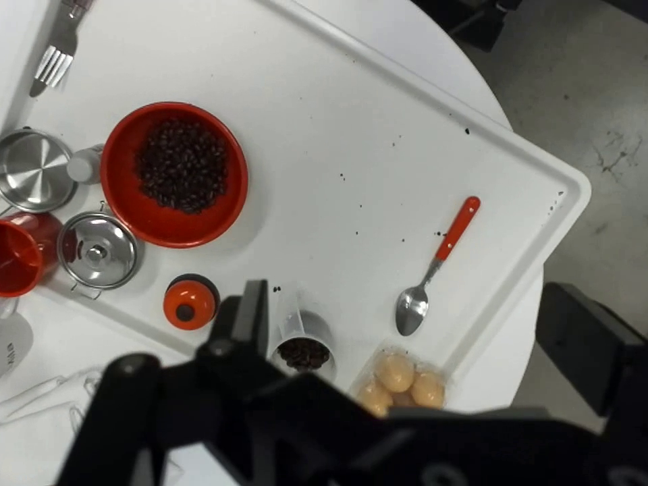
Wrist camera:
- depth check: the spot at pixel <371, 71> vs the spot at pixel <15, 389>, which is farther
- The spot at pixel <15, 389>.
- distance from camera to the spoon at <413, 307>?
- 63.7 cm.
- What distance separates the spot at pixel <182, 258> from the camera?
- 63.1 cm.
